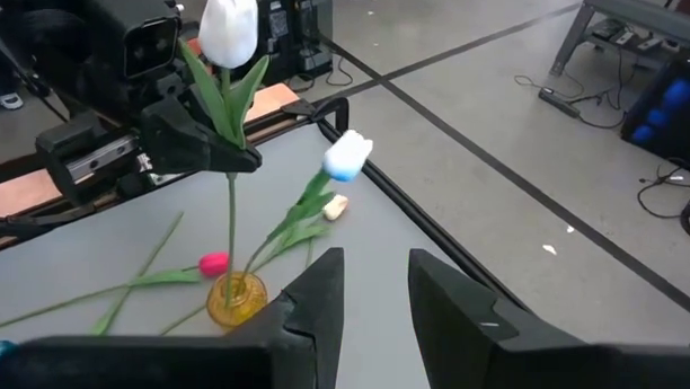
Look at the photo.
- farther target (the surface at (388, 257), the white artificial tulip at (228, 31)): The surface at (388, 257).
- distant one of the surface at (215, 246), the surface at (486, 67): The surface at (486, 67).
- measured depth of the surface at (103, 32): 23.3 centimeters.
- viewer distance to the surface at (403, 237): 58.9 centimeters.
